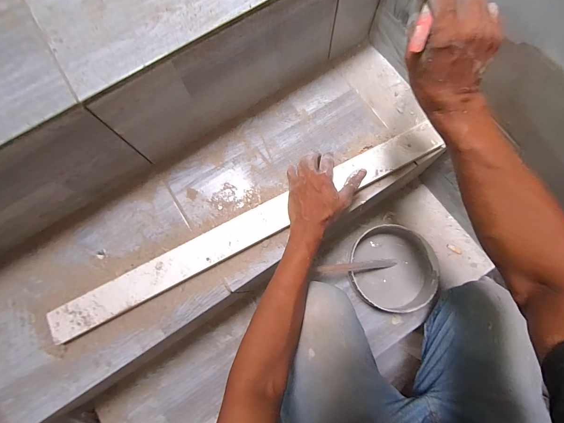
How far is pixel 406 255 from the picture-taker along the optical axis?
63.1cm

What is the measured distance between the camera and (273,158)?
51.6 cm

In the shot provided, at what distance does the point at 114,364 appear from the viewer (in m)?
0.44

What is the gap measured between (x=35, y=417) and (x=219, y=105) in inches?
22.64

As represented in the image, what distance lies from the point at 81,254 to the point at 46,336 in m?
0.14

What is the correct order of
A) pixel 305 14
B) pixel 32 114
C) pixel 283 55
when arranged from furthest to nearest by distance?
pixel 283 55, pixel 305 14, pixel 32 114

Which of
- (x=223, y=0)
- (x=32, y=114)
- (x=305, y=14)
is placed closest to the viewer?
(x=32, y=114)

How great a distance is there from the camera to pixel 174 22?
361 millimetres

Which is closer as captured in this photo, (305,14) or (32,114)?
(32,114)

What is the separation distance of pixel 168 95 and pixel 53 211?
282 mm

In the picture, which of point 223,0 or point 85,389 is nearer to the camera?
point 223,0

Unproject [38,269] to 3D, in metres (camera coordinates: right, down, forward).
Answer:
(-0.418, 0.100, 0.480)

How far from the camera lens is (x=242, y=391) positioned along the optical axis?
0.32 metres

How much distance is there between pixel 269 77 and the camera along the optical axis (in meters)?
0.49

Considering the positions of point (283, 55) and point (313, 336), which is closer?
point (313, 336)

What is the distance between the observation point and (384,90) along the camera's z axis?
54.3cm

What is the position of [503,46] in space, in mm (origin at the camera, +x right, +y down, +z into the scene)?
(291, -216, 359)

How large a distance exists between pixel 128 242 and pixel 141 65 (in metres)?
0.29

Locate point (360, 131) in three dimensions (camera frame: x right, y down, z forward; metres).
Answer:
(0.148, -0.151, 0.522)

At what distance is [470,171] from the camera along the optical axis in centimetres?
30.1

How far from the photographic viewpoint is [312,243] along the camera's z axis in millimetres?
419

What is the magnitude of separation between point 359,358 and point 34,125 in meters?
0.53

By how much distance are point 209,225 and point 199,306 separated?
137 millimetres
